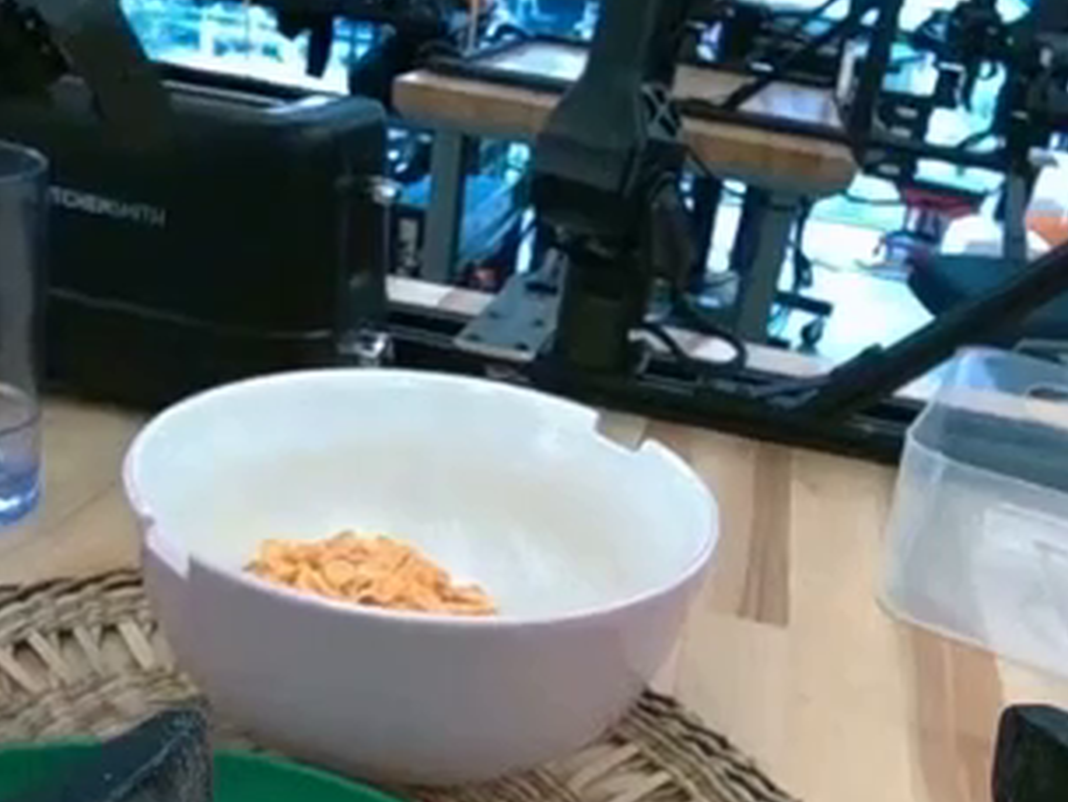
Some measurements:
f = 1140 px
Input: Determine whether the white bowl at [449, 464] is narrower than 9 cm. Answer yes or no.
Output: no
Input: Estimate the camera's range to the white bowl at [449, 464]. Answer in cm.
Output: I'd say 43.9 cm.
